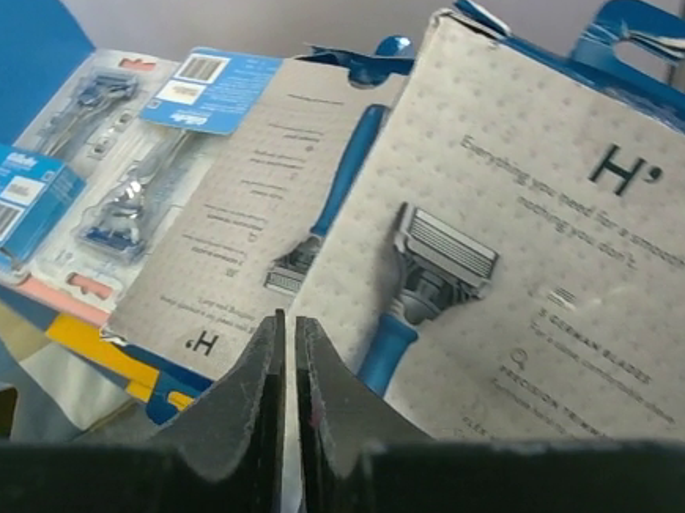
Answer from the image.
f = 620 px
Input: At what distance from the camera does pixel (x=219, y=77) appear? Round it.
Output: 39 centimeters
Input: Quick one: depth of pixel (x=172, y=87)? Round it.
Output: 40 centimeters
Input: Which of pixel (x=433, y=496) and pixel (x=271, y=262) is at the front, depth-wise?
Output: pixel (x=433, y=496)
